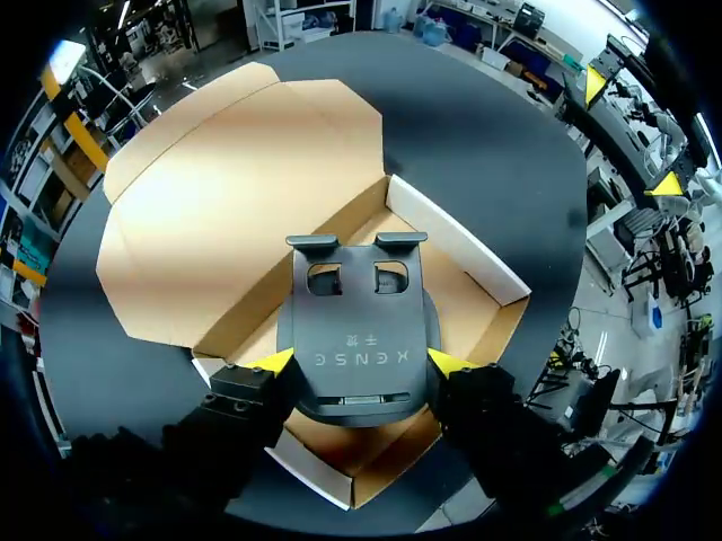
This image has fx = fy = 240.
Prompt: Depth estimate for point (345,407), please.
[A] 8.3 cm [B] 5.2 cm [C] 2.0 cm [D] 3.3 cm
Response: [A]

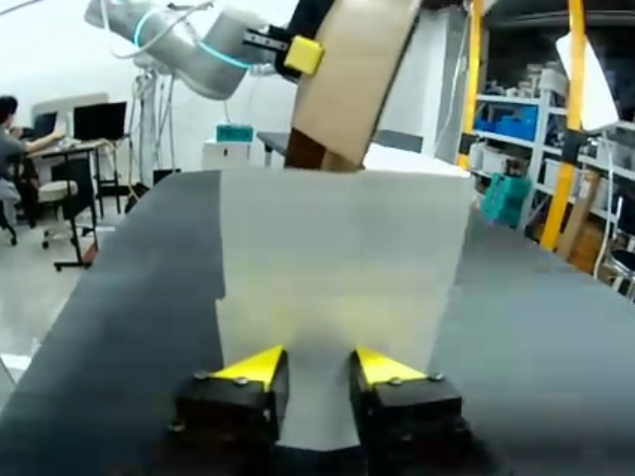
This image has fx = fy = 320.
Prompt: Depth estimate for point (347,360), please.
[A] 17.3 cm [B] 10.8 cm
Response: [B]

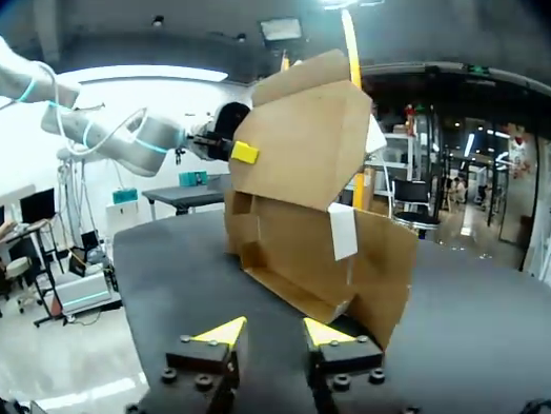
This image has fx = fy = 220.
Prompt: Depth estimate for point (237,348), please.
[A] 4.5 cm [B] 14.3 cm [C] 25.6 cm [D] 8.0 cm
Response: [D]

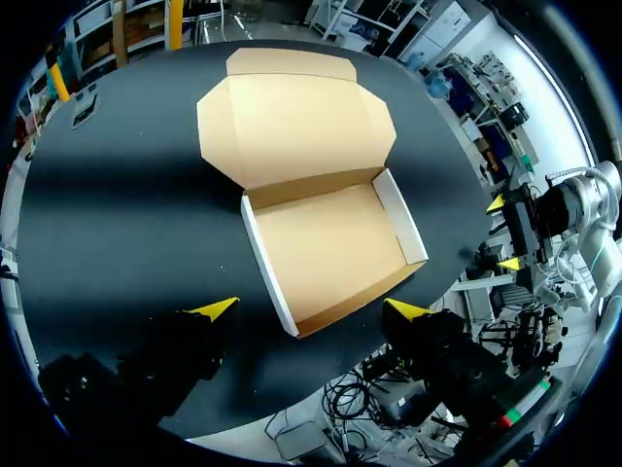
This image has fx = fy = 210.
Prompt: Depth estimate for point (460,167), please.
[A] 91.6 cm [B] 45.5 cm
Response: [B]

